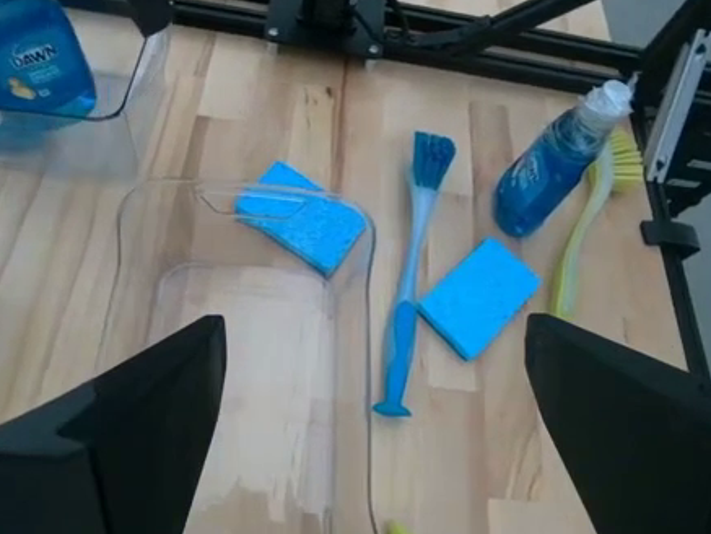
Nearer to camera: the bottle at 540,179, or the small bin at 283,487?

small bin

What does the bottle at 540,179 measure across? [mm] Number only.

46

Measure how far the blue sponge at 488,285 and the small bin at 283,487 are from each other. [mm] Number only.

235

Work out how far the blue sponge at 488,285 is from the camera's viewpoint. [mm] Number only.

458

Looking at the picture, what's the actual width of the blue sponge at 488,285? [mm] Number only.

63

